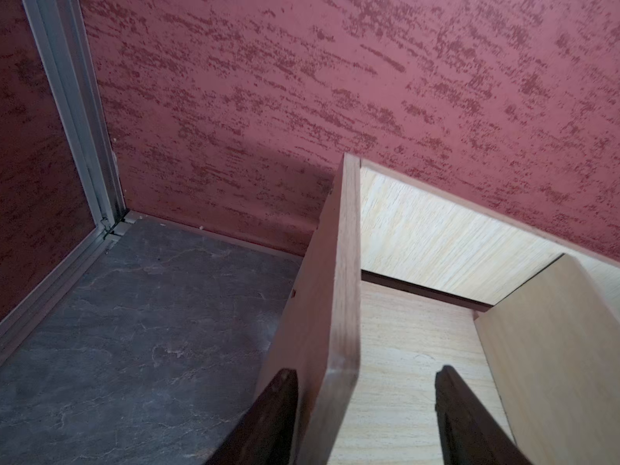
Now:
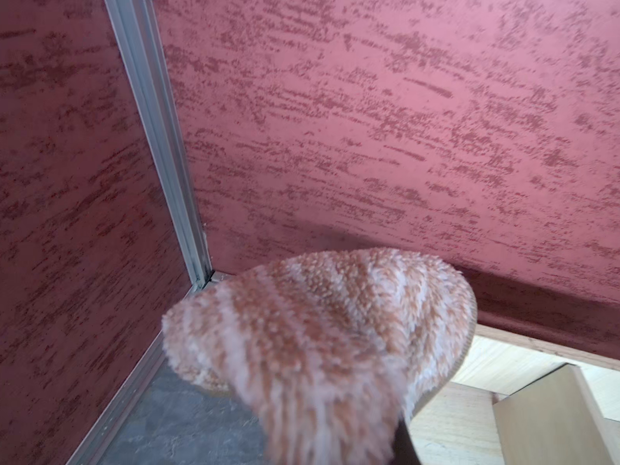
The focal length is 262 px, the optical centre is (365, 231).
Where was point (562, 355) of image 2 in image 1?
[561, 244]
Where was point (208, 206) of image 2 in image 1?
[121, 111]
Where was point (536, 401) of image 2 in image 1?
[527, 300]
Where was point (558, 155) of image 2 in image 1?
[534, 81]
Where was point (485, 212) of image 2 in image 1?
[458, 145]
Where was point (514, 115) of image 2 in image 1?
[502, 25]
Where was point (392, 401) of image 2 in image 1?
moved
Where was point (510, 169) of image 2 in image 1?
[489, 93]
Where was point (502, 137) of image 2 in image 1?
[486, 52]
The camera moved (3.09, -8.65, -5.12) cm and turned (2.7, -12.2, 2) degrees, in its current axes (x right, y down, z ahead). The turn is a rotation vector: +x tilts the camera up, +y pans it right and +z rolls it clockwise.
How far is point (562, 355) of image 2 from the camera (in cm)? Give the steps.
In image 1: (561, 244)
Lens distortion: small, but non-square pixels can throw off triangulation
Depth ~ 22.3 cm
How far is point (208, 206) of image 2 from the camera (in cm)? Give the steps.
In image 1: (121, 111)
Lens distortion: small, but non-square pixels can throw off triangulation
Depth ~ 50.5 cm
